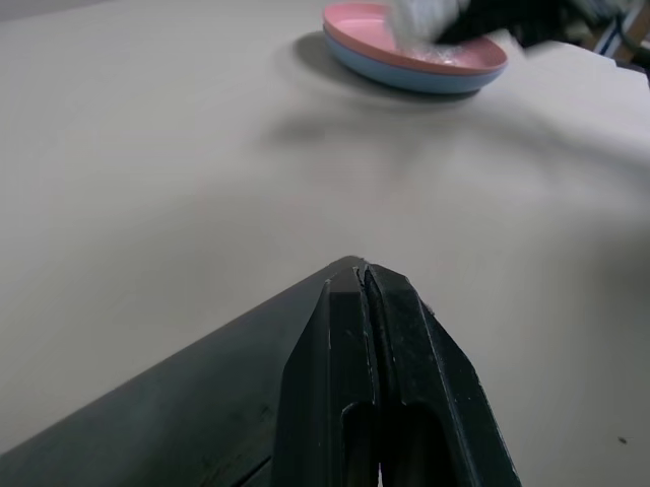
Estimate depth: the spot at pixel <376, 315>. ~0.073 m
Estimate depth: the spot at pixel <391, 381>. ~0.061 m
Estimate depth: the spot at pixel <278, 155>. ~0.272 m
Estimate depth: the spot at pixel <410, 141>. ~0.310 m
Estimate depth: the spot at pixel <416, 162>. ~0.289 m
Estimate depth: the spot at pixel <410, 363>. ~0.062 m
